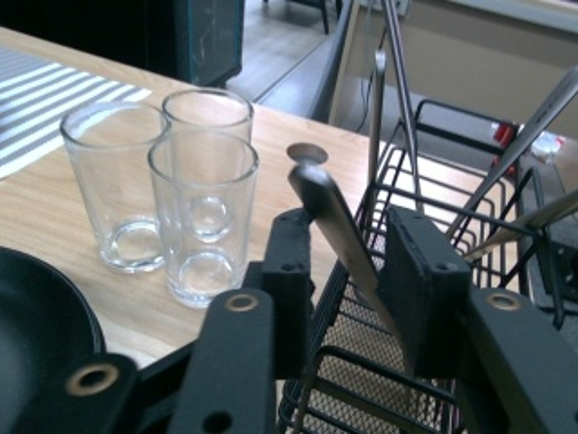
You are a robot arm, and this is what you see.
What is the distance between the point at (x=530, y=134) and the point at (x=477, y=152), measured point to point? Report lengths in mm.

~1916mm

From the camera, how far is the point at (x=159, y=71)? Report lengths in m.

~1.515m

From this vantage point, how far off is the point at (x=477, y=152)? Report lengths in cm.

~193.4cm

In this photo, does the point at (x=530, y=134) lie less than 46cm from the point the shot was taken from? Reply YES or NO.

YES

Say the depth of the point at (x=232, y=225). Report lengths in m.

~0.241m

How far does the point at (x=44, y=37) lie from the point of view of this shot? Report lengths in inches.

~57.8in

